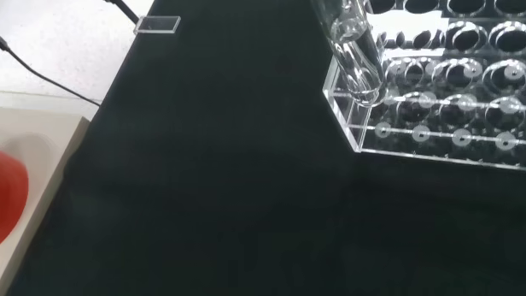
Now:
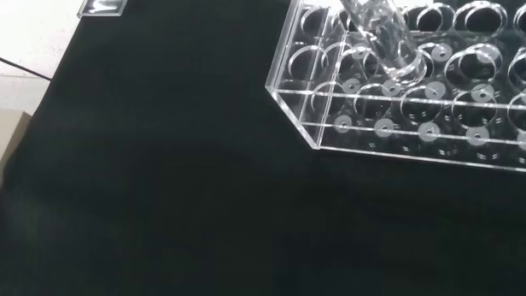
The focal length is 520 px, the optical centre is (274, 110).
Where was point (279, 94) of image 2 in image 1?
[334, 97]
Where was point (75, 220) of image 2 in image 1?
[134, 212]
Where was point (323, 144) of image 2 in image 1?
[364, 147]
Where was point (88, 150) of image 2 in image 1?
[145, 150]
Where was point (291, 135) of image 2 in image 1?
[335, 139]
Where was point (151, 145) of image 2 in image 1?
[204, 147]
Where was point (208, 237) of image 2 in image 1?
[258, 228]
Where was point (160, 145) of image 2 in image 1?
[213, 147]
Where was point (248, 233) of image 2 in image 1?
[295, 225]
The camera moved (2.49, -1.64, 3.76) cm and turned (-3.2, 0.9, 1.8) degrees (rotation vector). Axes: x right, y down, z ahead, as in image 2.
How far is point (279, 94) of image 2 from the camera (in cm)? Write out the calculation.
Match in image 1: (334, 97)
Lens distortion: small
Without the rotation = (334, 97) rotated by (3.2, -0.9, -1.8) degrees = (325, 66)
Shift in x = 325 − 279 = 46 px
Pixels from centre = 325 − 274 = 51 px
Depth = (focal length × move right − pixels from centre × move ahead) ÷ shift = (520 × 2.49 − 51 × 3.76) ÷ 46 = (1294.8 − 191.76) ÷ 46 = 1103.04 ÷ 46 = 24.0 cm
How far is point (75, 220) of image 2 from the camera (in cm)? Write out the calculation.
Match in image 1: (134, 212)
Lens distortion: small
Without the rotation = (134, 212) rotated by (3.2, -0.9, -1.8) degrees = (129, 187)
Shift in x = 129 − 75 = 54 px
Pixels from centre = 129 − 274 = -145 px
Depth = (focal length × move right − pixels from centre × move ahead) ÷ shift = (520 × 2.49 − (-145) × 3.76) ÷ 54 = (1294.8 − (-545.2)) ÷ 54 = 1840 ÷ 54 = 34.1 cm
